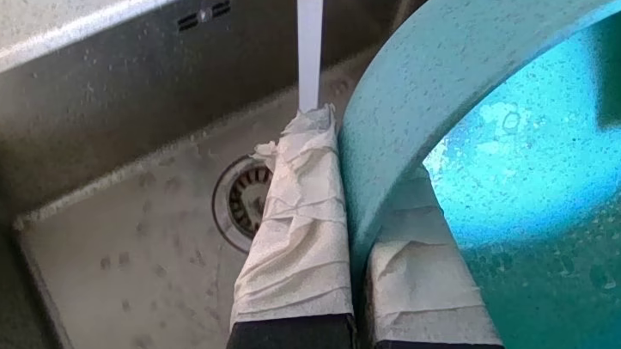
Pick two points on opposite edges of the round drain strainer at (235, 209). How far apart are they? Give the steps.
True size ≈ 10.0 cm
Edge pixels: (228, 243), (247, 155)
Size in the image = sqrt((247 - 228)^2 + (243 - 155)^2) = 90 px
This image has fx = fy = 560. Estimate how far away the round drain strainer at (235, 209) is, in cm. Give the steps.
Distance = focal length * true size / size in the image = 560 * 10.0 / 90 = 62.2 cm
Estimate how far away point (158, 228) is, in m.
0.571
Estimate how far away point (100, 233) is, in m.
0.564
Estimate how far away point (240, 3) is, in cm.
48.3
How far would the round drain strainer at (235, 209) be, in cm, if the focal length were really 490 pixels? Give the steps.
Distance = focal length * true size / size in the image = 490 * 10.0 / 90 = 54.4 cm
